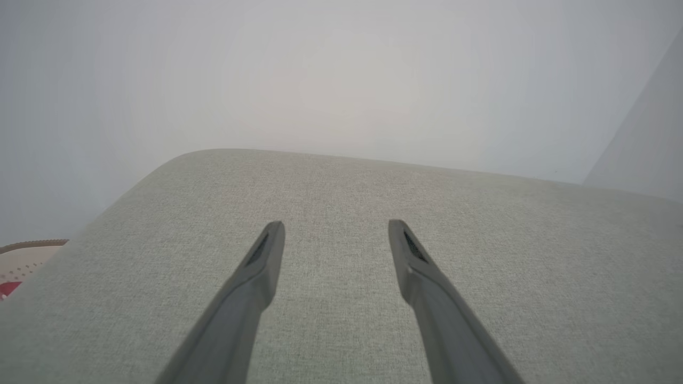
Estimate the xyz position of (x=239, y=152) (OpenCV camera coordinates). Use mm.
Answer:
(-162, -48, 419)

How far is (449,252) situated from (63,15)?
724 mm

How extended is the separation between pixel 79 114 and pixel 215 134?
0.275 m

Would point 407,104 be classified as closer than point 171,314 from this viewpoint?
No

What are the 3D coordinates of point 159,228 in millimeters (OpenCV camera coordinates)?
(-187, 48, 266)

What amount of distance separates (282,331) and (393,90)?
1.650ft

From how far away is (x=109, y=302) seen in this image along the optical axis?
19.7cm

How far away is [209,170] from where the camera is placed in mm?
368

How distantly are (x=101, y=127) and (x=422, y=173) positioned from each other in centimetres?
66.1

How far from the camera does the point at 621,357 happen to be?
179mm

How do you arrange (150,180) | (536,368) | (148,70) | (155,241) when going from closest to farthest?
(536,368)
(155,241)
(150,180)
(148,70)

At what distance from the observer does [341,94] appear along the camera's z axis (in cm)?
55.9

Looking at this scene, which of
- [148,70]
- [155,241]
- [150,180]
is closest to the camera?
[155,241]

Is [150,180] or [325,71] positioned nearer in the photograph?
[150,180]

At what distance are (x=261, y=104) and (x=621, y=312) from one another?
612 mm

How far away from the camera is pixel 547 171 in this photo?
66.2 cm

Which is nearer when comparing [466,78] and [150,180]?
[150,180]

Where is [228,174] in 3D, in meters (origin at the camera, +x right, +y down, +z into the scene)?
(-0.156, -0.011, 0.361)

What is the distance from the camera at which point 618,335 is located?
7.50 inches

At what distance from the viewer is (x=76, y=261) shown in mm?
228

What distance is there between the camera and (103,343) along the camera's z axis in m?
0.170

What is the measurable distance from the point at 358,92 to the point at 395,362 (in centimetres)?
49.6

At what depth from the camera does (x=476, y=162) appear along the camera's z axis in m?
0.644
